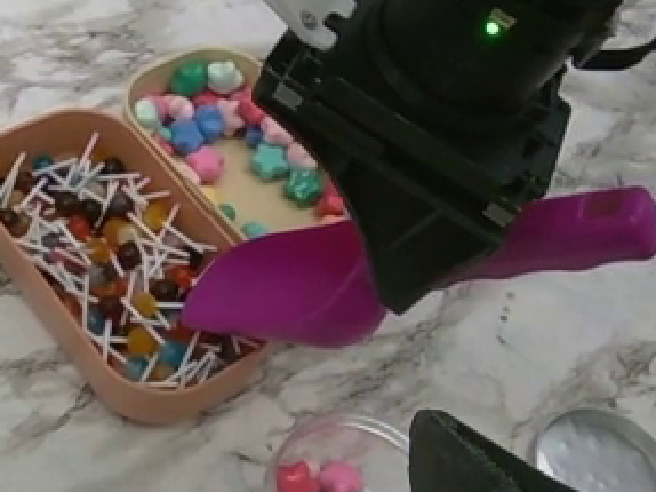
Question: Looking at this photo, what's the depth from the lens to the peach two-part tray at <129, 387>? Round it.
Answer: 42 centimetres.

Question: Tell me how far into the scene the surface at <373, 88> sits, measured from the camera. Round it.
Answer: 29 centimetres.

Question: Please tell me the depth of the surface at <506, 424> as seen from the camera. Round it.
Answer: 51 centimetres.

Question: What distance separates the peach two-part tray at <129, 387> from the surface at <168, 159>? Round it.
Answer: 14 centimetres.

